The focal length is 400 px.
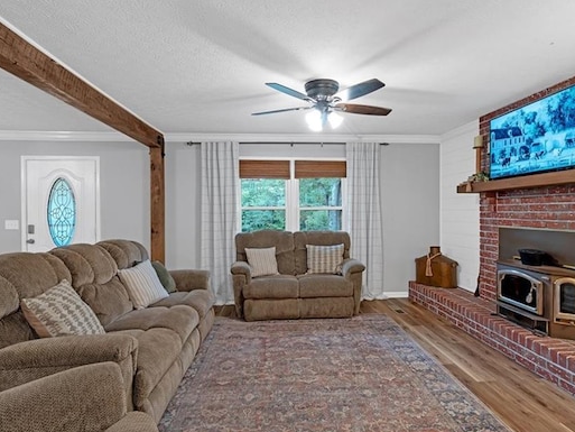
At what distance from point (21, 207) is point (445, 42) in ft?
18.1

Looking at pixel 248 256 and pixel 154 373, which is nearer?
pixel 154 373

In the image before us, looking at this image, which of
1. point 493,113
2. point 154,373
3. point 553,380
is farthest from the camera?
point 493,113

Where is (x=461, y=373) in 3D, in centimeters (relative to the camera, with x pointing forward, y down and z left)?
(309, 122, -135)

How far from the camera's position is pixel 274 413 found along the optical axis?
251cm

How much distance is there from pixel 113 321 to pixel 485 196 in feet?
13.2

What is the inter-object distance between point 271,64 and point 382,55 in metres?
0.80

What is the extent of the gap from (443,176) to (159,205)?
3.99 m

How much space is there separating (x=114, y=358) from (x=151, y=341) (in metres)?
0.58

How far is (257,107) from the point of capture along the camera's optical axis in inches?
166

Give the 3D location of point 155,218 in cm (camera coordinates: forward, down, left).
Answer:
(531, 3, 173)

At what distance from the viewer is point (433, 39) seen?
2.58 metres

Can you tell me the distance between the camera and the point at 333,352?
355 centimetres

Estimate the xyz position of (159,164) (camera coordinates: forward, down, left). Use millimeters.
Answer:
(5385, -681, 1690)

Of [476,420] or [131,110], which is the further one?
[131,110]

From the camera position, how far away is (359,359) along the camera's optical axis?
3.38 m

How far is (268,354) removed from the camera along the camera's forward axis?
3553 mm

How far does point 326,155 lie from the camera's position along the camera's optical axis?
5.79 meters

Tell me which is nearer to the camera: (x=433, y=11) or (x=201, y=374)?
(x=433, y=11)

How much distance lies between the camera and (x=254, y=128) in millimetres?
5277

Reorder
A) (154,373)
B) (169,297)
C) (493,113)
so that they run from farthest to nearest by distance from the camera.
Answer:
(493,113) > (169,297) > (154,373)

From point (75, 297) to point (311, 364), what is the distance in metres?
1.84

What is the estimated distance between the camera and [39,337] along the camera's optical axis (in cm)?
220
